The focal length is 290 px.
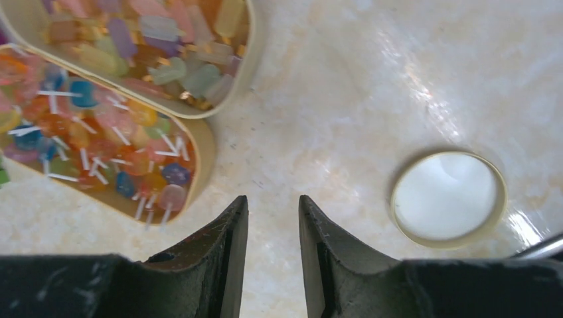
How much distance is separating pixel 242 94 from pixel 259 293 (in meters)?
0.202

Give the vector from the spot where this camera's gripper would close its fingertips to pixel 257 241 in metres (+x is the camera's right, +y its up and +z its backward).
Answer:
(-0.019, -0.058, -0.131)

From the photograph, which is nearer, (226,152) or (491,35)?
(491,35)

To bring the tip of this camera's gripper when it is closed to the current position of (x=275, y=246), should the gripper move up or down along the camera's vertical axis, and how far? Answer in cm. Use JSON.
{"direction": "down", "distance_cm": 6.2}

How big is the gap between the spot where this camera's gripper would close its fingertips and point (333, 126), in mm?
110

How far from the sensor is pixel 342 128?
0.235 meters

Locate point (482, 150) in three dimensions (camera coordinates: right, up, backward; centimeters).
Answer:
(15.7, 0.9, -22.2)

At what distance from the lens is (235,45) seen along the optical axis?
0.676 ft

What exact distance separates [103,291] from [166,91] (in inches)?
8.42

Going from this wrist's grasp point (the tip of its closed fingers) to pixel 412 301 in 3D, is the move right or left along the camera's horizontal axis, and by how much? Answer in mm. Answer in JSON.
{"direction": "right", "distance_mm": 19}

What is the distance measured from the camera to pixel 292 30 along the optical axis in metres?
0.220

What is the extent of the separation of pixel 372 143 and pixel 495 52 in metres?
0.105

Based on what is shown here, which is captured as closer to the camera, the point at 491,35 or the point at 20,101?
the point at 491,35

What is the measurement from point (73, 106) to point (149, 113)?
68 mm

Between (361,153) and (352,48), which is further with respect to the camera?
(361,153)

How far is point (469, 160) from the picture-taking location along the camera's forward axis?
0.741ft

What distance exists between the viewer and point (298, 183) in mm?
255

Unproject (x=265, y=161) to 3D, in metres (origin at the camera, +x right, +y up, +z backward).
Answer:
(-0.014, 0.000, -0.254)

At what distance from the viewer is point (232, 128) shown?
251 mm

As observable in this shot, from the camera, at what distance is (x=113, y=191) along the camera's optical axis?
250 mm

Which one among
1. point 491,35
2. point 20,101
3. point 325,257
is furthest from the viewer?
point 20,101

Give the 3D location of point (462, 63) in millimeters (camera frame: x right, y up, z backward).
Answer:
(132, 71, -207)

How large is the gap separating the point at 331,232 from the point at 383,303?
0.172 ft

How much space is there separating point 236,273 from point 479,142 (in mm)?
216

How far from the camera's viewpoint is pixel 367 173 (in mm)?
243

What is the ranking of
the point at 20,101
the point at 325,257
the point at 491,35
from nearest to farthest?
the point at 325,257 → the point at 491,35 → the point at 20,101

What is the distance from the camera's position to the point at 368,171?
0.242 meters
